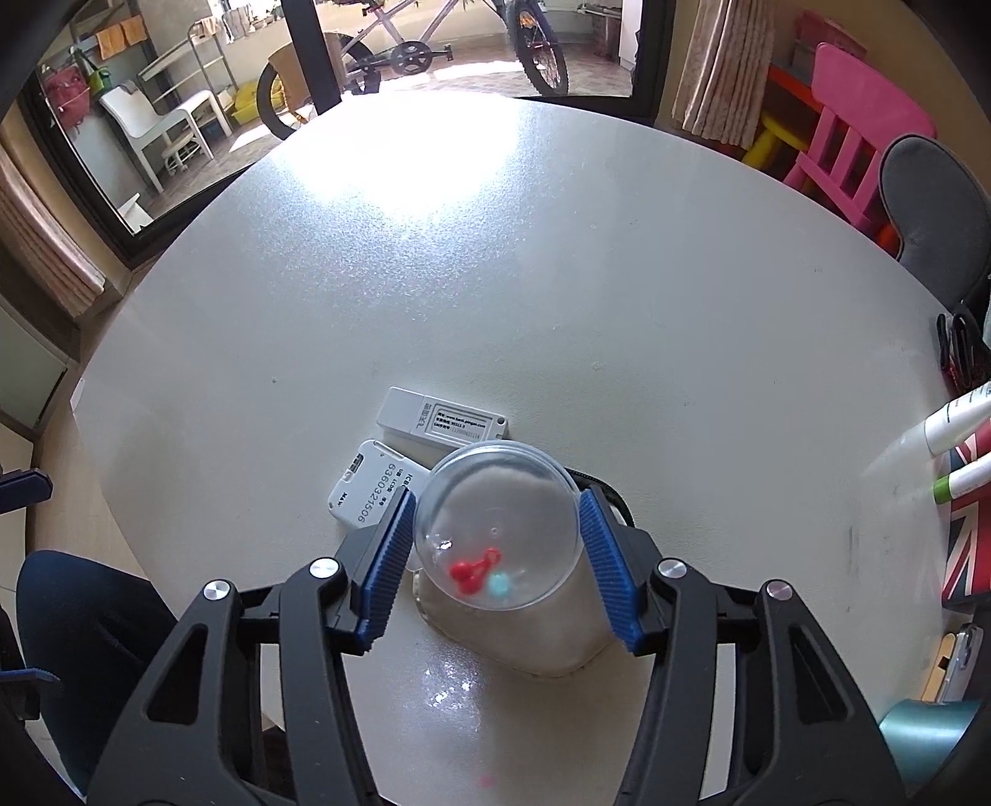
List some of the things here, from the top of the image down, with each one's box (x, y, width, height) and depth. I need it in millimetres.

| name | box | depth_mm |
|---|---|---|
| white rectangular device | [377, 387, 131, 61] | 164 |
| white rectangular device | [328, 440, 101, 88] | 152 |
| red plastic piece | [448, 547, 53, 49] | 121 |

